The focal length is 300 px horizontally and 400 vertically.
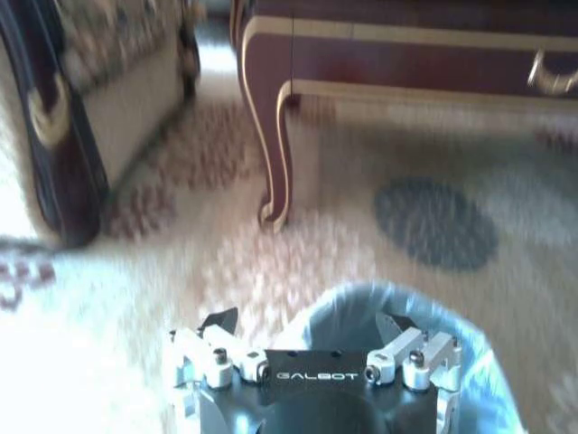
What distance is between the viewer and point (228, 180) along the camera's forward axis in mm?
1023

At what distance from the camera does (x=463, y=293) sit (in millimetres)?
742

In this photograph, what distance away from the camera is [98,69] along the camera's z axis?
0.706 m

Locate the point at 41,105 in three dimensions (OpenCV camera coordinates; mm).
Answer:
(-534, -179, 618)

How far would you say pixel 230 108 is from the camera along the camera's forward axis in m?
1.365

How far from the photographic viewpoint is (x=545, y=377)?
0.606 meters

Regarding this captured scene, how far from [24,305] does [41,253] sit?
0.434ft

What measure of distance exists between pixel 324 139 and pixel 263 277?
61.8cm

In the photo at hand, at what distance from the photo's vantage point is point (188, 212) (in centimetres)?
90.9

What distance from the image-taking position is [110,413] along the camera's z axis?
20.93 inches

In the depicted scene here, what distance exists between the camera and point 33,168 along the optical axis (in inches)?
24.87

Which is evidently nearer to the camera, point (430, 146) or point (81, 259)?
point (81, 259)

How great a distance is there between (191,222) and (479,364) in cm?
76.4

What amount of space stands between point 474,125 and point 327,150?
2.382 ft

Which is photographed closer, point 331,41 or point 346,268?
point 331,41

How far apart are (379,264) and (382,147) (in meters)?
0.511

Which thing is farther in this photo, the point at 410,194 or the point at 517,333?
the point at 410,194

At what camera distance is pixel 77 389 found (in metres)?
0.557

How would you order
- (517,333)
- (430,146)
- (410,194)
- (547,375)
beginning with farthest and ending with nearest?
(430,146) → (410,194) → (517,333) → (547,375)

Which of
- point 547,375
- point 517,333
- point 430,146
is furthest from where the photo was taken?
point 430,146

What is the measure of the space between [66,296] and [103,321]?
127 mm

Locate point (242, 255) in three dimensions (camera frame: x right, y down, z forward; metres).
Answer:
(-0.139, 0.076, 0.802)

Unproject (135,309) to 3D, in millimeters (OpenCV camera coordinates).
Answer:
(-368, 160, 677)
